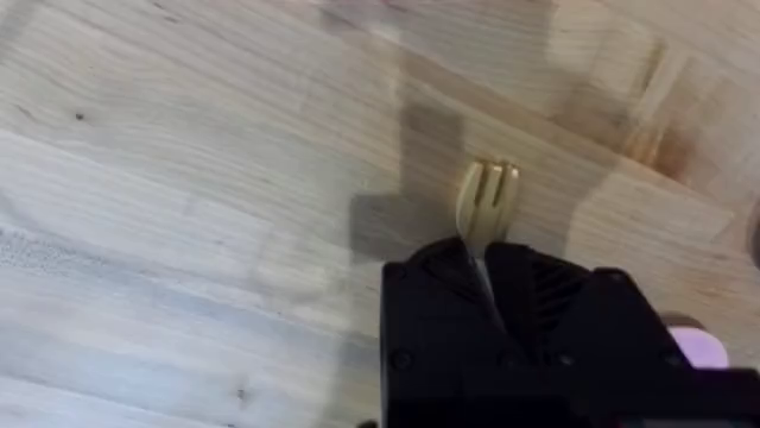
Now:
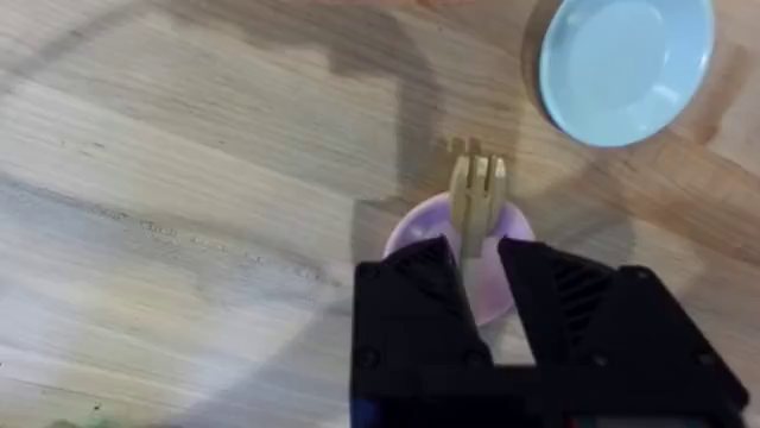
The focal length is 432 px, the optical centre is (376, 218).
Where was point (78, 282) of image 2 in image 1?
[325, 389]
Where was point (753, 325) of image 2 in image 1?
out of view
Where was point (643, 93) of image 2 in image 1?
out of view
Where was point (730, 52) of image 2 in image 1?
out of view
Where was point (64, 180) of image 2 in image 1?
[333, 314]
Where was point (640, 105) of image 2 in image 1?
out of view
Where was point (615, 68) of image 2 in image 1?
out of view
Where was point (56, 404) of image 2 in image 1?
out of view
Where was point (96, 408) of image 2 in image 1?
out of view
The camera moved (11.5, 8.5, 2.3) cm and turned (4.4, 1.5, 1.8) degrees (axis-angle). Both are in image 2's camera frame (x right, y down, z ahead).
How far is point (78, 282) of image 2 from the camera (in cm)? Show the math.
Same point in image 1: (325, 389)
Lens distortion: small
With the camera's turn undone = (325, 389) rotated by (-4.4, -1.5, -1.8) degrees = (318, 431)
Parallax in x = 318 - 78 = 240 px
Pixels from centre = 318 - 376 = -58 px
Depth = (focal length * move right - pixels from centre * move ahead) / parallax = (432 * 11.5 - (-58) * 2.3) / 240 = (4968 - (-133.4)) / 240 = 5101.4 / 240 = 21.3 cm
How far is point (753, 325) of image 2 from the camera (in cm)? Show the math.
Same point in image 1: out of view, so can't triangulate
Estimated depth: about 27.3 cm
